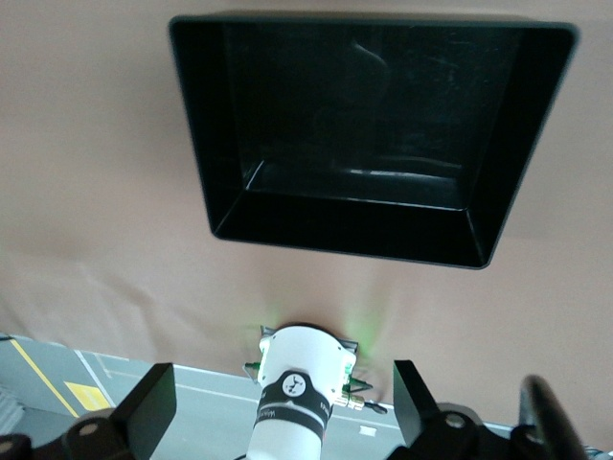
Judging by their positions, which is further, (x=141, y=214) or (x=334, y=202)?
(x=141, y=214)

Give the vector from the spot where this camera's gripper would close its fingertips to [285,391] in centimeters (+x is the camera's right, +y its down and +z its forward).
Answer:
(-2.6, 19.8, 43.1)

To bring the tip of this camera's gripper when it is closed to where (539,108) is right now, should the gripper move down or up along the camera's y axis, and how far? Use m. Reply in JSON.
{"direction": "up", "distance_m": 0.163}

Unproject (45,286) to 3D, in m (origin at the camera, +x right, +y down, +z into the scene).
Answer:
(-0.561, 0.116, 0.782)

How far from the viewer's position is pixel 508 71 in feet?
1.215

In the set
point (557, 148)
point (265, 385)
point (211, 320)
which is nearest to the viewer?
point (557, 148)

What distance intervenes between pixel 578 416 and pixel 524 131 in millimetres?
659

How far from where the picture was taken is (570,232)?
1.532 ft

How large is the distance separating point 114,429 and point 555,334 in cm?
66.1

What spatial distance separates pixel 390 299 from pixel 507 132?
1.058 feet

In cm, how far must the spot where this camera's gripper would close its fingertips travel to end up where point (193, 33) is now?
32.0

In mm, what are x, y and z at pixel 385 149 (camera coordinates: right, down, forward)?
(93, -99, 449)

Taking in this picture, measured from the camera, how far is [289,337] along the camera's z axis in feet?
2.222

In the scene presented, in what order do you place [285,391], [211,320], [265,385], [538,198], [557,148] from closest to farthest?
[557,148]
[538,198]
[285,391]
[265,385]
[211,320]

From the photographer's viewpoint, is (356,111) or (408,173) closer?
(356,111)

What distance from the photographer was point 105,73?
18.07 inches

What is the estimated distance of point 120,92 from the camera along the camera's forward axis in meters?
0.471

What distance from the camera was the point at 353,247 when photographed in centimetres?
43.7

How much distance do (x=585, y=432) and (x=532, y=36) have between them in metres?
0.783

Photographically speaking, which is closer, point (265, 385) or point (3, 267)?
point (265, 385)

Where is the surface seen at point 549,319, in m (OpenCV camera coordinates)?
(0.369, 0.135, 0.563)

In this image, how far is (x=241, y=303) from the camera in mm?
687

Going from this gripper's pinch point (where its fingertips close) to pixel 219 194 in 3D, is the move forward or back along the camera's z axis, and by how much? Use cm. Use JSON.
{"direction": "forward", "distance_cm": 28.6}

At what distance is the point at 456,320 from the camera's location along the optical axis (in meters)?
0.605

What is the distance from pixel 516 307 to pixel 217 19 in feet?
1.813

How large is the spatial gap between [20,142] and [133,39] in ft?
0.912

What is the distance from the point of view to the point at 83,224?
63.8 cm
